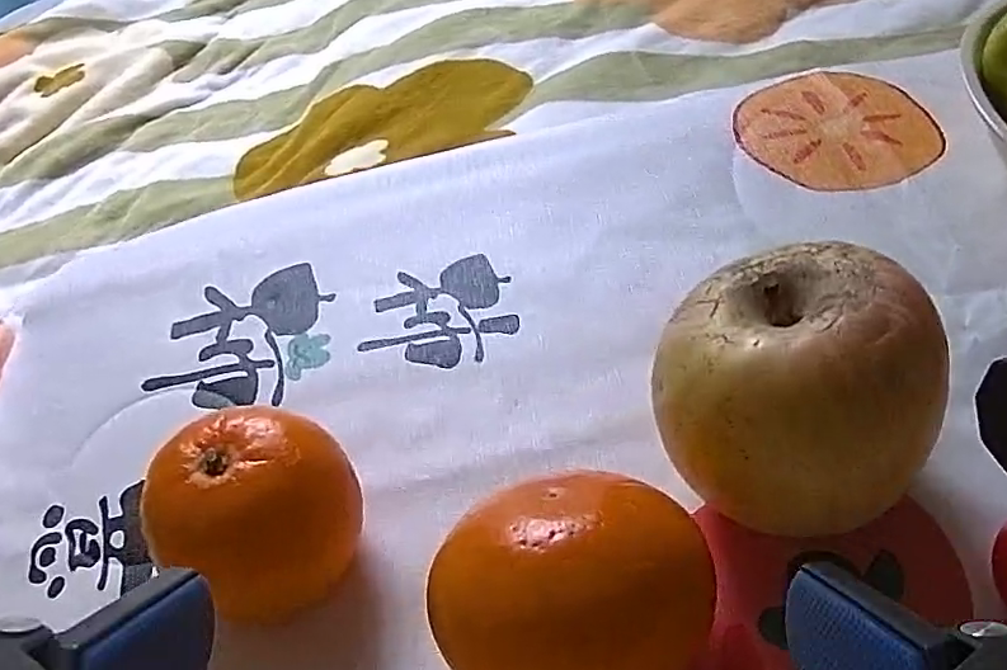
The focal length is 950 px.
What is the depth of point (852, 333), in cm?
19.8
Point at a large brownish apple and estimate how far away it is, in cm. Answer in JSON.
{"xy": [801, 367], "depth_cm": 19.7}
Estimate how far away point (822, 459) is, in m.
0.199
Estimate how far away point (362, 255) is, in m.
0.343
